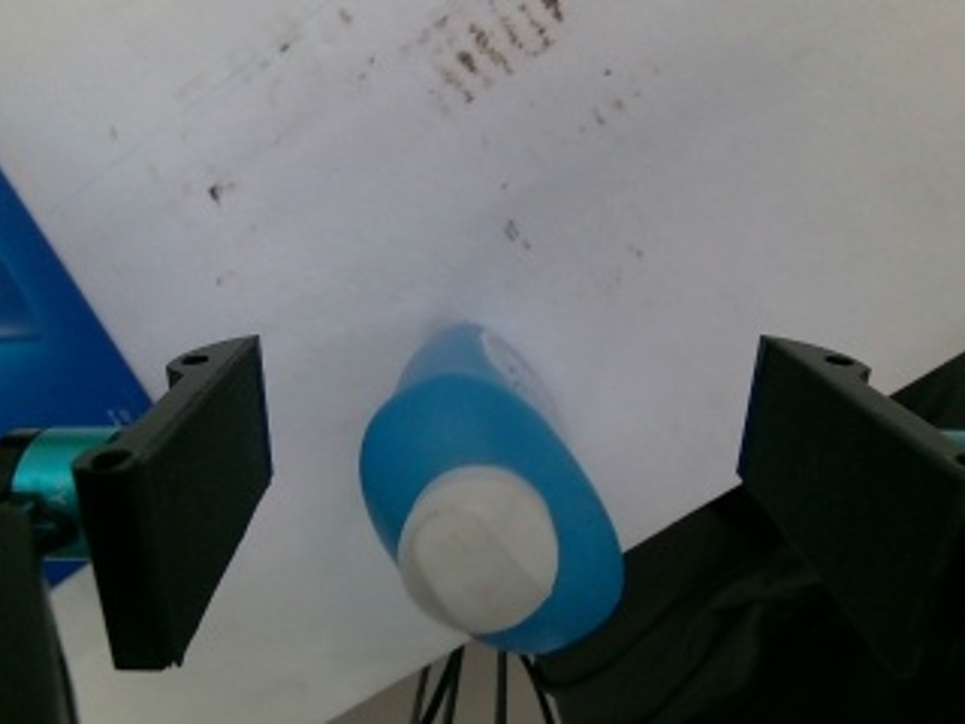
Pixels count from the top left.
Query: gripper aperture needed for the white cap @ 477,556 (inches)?
Result: 1.2 inches.
